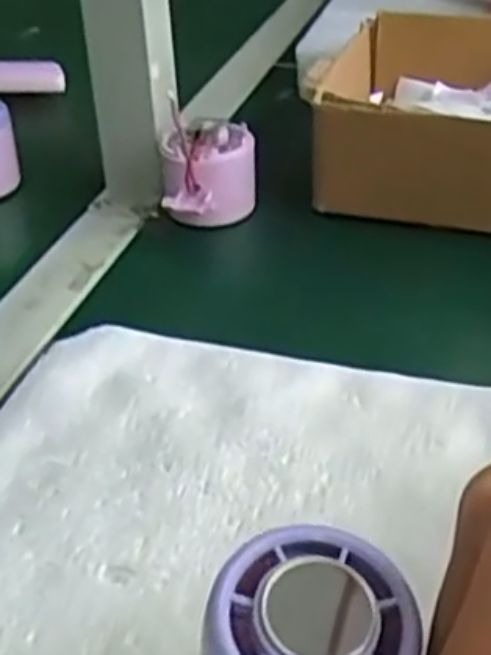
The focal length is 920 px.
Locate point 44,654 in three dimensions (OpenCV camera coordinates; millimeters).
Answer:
(-63, 102, 308)

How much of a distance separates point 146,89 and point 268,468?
0.27 meters

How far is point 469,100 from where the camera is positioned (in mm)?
616

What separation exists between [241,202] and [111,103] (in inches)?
3.94

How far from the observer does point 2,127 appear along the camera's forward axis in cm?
58.2

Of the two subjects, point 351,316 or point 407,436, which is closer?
point 407,436

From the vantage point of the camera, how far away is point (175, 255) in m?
0.55

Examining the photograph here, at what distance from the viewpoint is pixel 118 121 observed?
56.1 cm

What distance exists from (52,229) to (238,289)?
168mm

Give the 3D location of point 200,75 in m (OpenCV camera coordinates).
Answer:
(-0.062, -0.346, 1.246)

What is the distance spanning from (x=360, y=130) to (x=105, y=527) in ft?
0.88

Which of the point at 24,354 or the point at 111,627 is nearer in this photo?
the point at 111,627

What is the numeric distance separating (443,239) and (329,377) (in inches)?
6.19

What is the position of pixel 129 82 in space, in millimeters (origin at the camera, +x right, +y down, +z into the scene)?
(-70, -147, 544)

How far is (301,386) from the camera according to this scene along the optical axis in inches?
16.30

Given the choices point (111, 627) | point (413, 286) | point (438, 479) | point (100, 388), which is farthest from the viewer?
point (413, 286)

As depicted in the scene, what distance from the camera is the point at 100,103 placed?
56.0cm

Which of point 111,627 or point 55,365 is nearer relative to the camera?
point 111,627

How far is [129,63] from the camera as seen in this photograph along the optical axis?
53.7 centimetres

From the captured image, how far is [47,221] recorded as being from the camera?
63.9 centimetres

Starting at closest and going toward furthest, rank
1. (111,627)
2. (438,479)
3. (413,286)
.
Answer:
(111,627) < (438,479) < (413,286)

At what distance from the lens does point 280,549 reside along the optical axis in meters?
0.26

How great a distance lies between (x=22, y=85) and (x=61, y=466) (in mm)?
433
